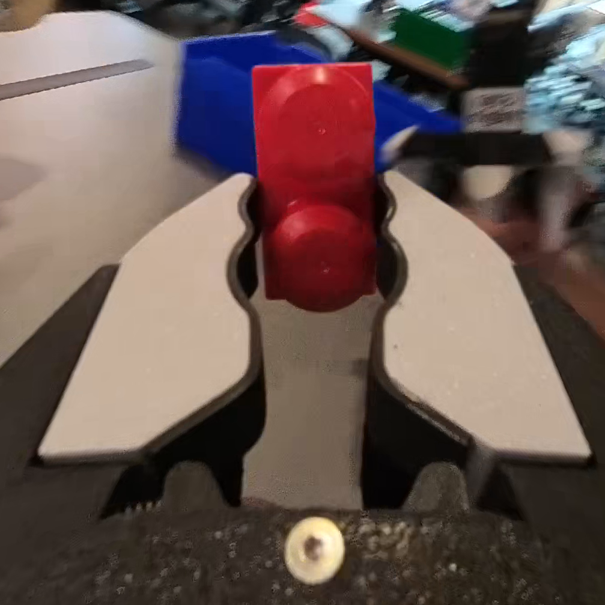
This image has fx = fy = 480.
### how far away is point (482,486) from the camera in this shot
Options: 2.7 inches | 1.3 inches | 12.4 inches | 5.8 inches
2.7 inches

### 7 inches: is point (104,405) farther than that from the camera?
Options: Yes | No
No

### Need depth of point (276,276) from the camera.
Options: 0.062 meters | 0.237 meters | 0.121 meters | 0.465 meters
0.121 meters

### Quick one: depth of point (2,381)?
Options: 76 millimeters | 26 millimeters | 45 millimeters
76 millimeters

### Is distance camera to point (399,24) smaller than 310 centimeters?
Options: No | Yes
Yes

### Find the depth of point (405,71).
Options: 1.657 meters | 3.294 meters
1.657 meters

